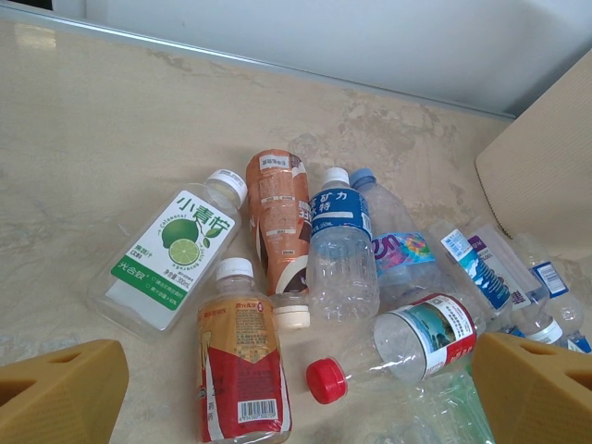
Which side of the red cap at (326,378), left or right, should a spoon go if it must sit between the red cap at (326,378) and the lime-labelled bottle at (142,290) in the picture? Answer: left
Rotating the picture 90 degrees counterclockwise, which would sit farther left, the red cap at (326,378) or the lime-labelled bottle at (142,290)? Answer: the lime-labelled bottle
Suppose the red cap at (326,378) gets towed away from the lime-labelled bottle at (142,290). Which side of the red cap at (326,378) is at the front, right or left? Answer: right
